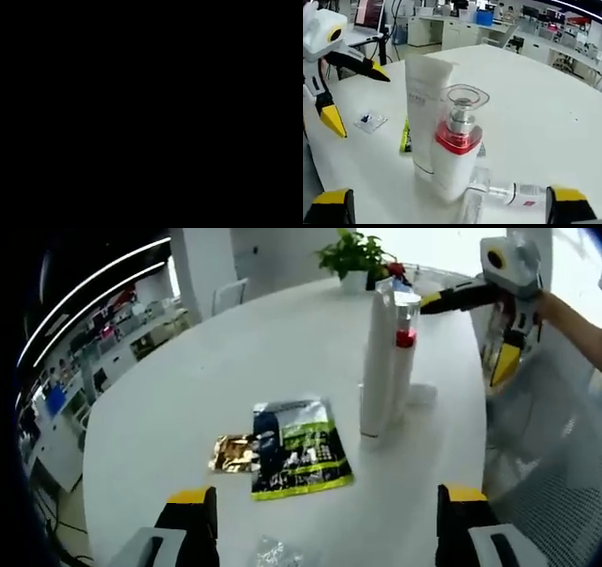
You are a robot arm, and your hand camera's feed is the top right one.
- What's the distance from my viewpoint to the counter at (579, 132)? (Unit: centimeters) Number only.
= 37.9
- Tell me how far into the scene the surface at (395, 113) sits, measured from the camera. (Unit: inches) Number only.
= 15.1
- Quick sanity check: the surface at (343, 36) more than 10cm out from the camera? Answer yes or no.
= yes
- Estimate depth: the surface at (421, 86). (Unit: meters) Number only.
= 0.162
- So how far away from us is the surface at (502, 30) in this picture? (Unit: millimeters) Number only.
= 2376
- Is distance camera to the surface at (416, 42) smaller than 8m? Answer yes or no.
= yes
